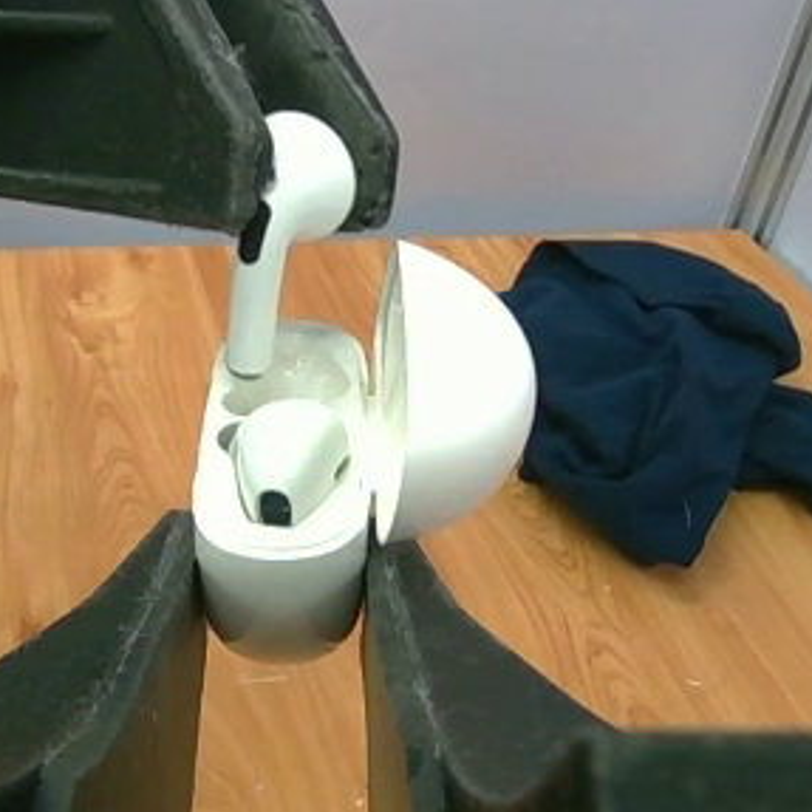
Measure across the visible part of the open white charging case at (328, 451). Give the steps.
Actual size ≈ 4.7 cm
Edge pixels: (201, 576), (492, 291)
Size in the image = sqrt((492 - 201)^2 + (576 - 291)^2) = 407 px
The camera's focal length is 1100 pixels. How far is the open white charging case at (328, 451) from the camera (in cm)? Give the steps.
Depth = focal length * actual size / size in the image = 1100 * 4.7 / 407 = 12.7 cm
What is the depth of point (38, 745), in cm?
7.4
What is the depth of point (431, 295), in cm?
12.9
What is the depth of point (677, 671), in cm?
51.4
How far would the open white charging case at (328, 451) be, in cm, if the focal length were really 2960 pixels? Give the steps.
Depth = focal length * actual size / size in the image = 2960 * 4.7 / 407 = 34.2 cm
